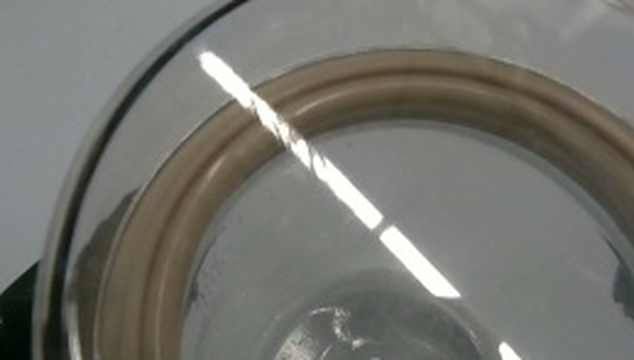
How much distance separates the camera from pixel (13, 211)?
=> about 19.6 cm
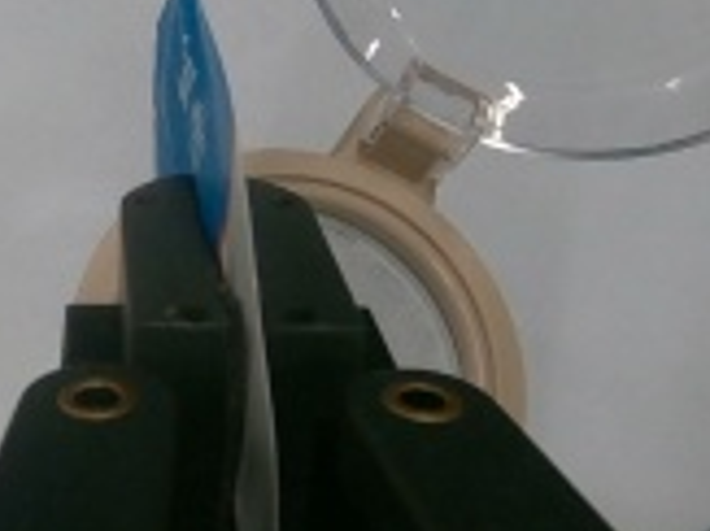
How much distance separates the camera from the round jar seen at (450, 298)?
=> about 17.7 cm
